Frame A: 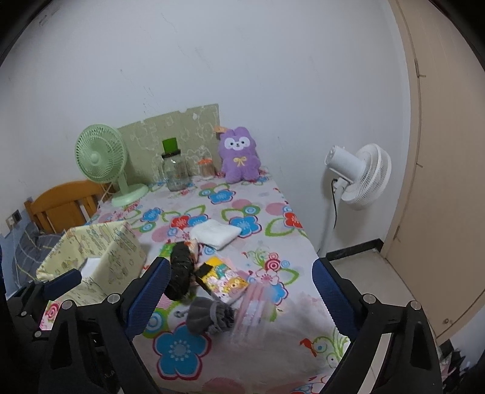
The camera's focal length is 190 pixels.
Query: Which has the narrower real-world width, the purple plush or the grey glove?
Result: The grey glove
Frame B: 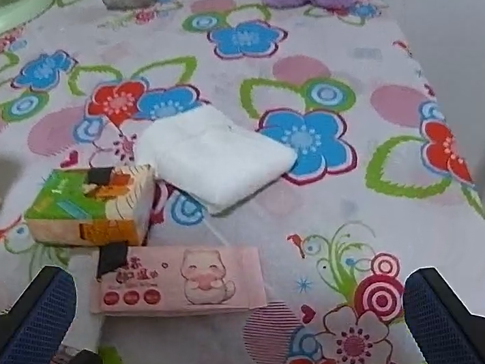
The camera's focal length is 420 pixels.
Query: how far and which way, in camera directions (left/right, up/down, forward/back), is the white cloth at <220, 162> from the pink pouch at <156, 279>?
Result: Right by 1.2 inches, up by 2.4 inches, forward by 1.9 inches
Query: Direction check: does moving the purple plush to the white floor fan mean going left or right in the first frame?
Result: Right
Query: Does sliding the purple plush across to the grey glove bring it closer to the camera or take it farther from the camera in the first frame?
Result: Closer
